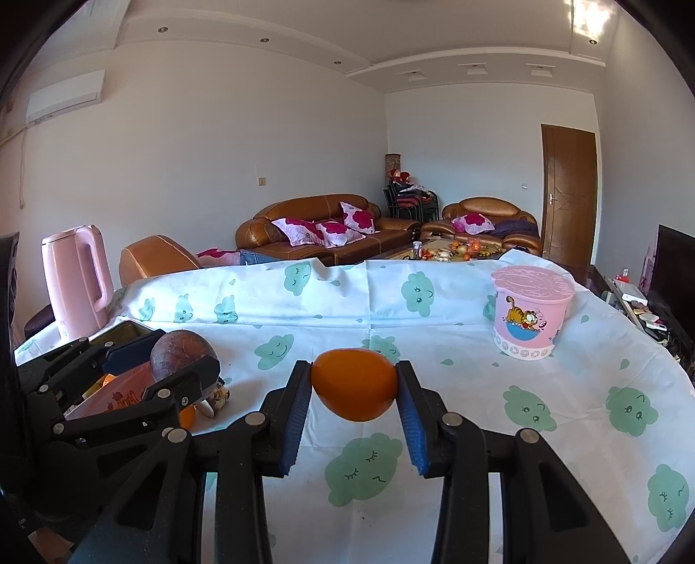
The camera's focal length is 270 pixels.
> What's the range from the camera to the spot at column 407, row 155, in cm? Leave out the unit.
388.1
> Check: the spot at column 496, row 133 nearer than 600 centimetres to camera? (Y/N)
Y
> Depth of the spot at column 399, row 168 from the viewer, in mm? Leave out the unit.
4046
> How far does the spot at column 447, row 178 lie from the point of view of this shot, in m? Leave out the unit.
3.635
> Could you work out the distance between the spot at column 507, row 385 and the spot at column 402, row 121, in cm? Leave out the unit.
469.7
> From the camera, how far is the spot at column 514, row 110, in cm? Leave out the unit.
261.8
